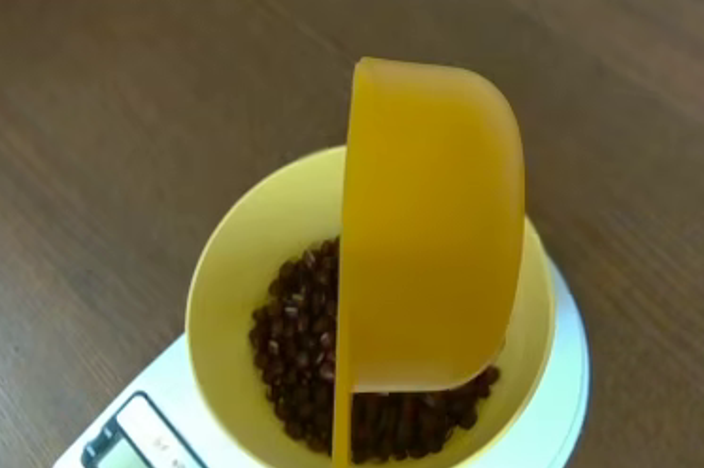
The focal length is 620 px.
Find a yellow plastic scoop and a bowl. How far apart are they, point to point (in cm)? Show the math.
Yellow plastic scoop: pixel (431, 195), depth: about 9.4 cm
Bowl: pixel (285, 216), depth: about 23.2 cm
Gap across the image: about 4.1 cm
Depth gap = 23.2 - 9.4 = 13.8 cm
Total distance = sqrt(gap across the image^2 + depth gap^2) = sqrt(4.1^2 + 13.8^2) = 14.4 cm
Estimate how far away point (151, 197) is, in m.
0.329
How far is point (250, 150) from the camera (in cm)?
33.0
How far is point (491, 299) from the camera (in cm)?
9.6
